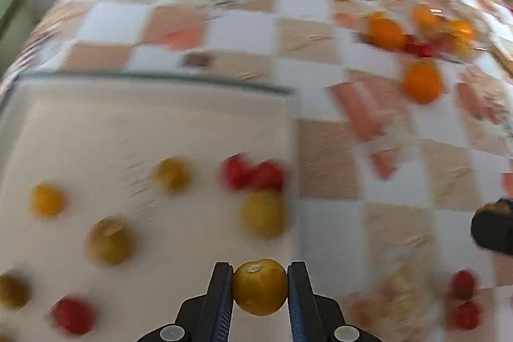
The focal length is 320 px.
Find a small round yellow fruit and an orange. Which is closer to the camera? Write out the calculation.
Small round yellow fruit: at (260, 286), depth ~ 11.3 cm
Orange: at (421, 81), depth ~ 25.4 cm
Compare the depths: 11.3 < 25.4
Answer: small round yellow fruit
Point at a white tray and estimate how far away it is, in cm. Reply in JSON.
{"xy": [131, 124], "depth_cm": 21.4}
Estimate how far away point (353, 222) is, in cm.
21.4
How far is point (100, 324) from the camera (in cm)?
15.8
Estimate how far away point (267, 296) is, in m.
0.113
